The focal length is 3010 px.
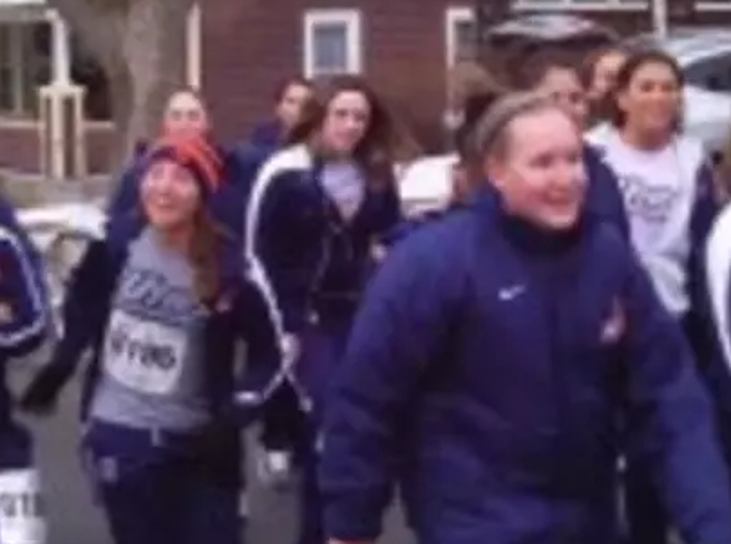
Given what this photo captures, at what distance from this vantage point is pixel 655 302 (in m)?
6.21

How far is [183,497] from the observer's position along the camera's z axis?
26.1 ft

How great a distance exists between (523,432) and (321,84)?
4838 mm

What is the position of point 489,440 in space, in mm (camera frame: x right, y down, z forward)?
(250, 340, 6077)

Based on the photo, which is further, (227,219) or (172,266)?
(227,219)

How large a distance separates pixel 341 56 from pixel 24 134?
4.95 m

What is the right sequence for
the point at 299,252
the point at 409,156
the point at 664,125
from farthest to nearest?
the point at 409,156 > the point at 299,252 > the point at 664,125

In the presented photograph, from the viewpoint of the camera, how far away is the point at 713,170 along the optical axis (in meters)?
8.79

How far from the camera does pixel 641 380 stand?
6.17 metres

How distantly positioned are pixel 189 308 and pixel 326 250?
2.64 meters

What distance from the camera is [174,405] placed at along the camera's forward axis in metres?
7.89

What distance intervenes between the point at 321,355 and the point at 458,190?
2.50 m

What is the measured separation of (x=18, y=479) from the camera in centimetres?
791

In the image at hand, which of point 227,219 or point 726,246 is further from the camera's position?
point 227,219

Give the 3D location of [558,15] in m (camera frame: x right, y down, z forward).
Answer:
(2.38, -3.17, 37.06)

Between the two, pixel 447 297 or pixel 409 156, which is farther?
pixel 409 156

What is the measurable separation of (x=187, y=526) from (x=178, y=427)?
0.27 m

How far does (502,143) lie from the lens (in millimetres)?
6077

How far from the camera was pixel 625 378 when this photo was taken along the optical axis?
6183 millimetres

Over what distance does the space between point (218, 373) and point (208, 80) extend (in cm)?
3779

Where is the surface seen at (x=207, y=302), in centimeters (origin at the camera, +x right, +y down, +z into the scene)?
(-41, 8, 790)

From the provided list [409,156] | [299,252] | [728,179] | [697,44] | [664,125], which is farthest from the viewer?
[697,44]

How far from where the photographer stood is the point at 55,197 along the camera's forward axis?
134 feet
